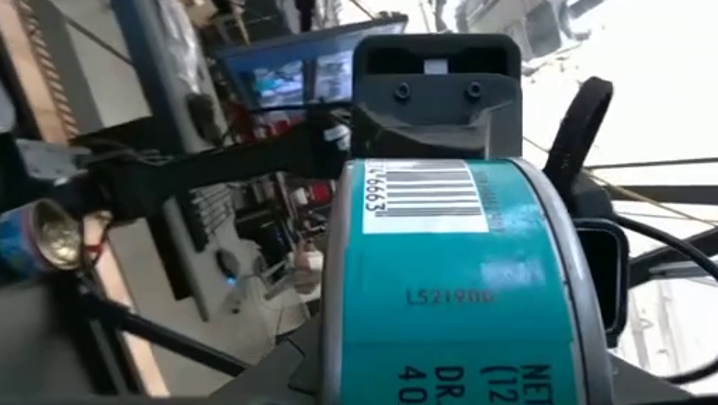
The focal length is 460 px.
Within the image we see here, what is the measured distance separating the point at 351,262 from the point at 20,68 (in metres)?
0.763

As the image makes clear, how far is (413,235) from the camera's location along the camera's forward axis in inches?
3.01

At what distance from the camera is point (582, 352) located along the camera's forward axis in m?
0.061

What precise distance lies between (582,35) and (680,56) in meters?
0.482

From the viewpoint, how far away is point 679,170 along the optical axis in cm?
230.8

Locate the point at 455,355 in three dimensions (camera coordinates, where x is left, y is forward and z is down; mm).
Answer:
(-13, 61, 21)

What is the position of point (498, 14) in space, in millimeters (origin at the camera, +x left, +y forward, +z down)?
(-1043, 3403, -1399)

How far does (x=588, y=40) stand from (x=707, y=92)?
66.3 centimetres

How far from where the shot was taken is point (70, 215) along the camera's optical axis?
0.566 metres

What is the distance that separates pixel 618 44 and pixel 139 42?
8.020 feet

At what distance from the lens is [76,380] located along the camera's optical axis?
21.41 inches

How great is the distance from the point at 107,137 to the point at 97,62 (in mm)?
2792

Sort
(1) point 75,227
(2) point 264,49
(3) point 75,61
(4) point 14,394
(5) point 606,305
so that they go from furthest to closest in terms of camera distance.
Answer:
(3) point 75,61 → (2) point 264,49 → (1) point 75,227 → (4) point 14,394 → (5) point 606,305

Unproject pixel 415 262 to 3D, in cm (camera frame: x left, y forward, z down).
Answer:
(-0.9, 7.1, 0.9)

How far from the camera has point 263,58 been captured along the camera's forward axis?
1.024 metres

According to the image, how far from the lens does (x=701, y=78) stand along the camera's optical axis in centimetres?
216.2

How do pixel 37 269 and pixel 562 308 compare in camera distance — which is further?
pixel 37 269

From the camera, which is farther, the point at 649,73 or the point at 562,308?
the point at 649,73

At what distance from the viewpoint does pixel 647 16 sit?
223.8cm

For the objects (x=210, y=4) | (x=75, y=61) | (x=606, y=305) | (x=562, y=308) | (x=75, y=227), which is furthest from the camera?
(x=210, y=4)

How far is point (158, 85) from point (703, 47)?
237.8 centimetres

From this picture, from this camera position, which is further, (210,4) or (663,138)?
(210,4)

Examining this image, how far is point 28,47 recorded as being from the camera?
70.8 cm
